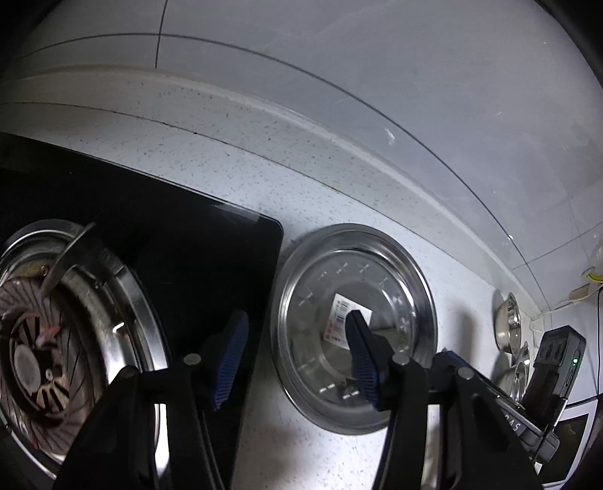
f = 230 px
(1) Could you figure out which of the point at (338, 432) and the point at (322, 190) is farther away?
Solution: point at (322, 190)
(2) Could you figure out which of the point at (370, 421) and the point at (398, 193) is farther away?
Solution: point at (398, 193)
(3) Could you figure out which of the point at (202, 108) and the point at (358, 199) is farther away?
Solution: point at (358, 199)
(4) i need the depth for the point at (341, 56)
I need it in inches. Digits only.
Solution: 4.2
